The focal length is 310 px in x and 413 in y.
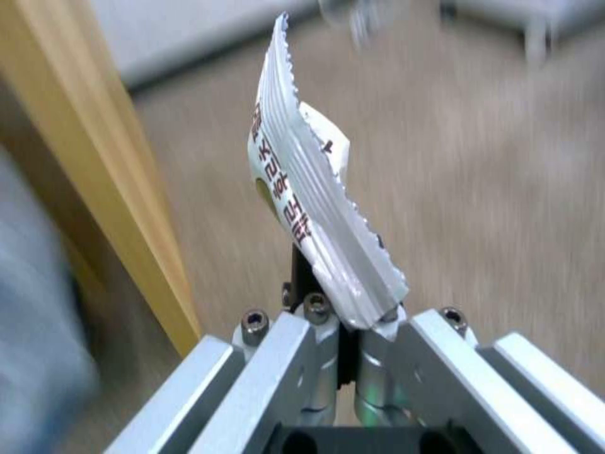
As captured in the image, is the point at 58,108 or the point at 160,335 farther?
the point at 160,335

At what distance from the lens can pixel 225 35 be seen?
89.4 centimetres

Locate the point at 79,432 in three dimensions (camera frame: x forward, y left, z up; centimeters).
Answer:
(34.6, 26.0, -18.1)

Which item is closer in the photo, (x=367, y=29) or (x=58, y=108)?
(x=58, y=108)

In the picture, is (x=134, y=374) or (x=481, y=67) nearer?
(x=134, y=374)

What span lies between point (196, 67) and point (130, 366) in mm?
704

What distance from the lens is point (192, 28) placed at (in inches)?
33.30

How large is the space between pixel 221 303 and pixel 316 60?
0.579 metres

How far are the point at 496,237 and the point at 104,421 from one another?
51.2 centimetres

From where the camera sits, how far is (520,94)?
56.9 cm

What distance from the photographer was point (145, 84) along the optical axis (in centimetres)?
84.9

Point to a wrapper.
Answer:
[316,208]

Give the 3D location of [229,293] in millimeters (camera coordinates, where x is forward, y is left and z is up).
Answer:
(419, 103, -72)

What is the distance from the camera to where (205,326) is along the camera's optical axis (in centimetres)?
39.3

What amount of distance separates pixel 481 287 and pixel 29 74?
0.439m

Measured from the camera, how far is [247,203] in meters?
0.520

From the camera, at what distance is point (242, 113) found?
2.327 feet

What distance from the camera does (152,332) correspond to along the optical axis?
406 mm
